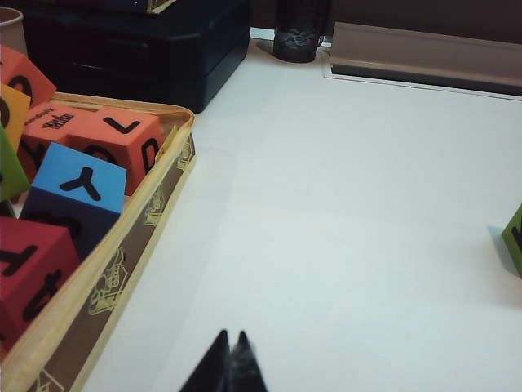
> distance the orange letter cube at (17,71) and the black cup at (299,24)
About 416 millimetres
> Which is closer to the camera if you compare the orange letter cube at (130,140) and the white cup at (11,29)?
The orange letter cube
